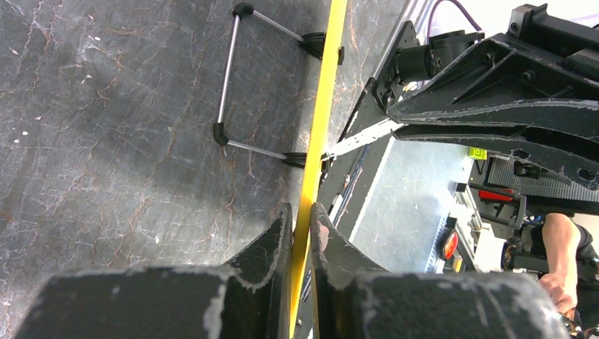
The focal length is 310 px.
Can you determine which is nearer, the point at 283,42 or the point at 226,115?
the point at 226,115

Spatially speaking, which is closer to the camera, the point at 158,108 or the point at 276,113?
the point at 158,108

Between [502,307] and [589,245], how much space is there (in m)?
1.238

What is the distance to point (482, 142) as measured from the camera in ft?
0.627

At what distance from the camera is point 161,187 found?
11.56 inches

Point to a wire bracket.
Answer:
[226,84]

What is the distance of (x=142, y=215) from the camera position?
28.4 cm

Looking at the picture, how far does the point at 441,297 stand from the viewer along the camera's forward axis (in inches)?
1.27

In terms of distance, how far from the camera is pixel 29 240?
22.9 cm

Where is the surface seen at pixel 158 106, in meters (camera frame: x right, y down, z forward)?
(-0.129, -0.058, 0.287)

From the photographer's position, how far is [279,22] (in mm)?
382

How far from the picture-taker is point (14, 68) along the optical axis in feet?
0.713

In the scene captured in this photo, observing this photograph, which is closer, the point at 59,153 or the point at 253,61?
the point at 59,153

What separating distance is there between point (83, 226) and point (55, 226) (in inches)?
0.73

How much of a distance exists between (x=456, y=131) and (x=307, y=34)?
286mm

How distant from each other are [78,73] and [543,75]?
31.8 cm

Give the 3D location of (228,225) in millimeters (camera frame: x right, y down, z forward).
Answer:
(-79, 63, 350)

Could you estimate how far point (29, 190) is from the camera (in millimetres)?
227
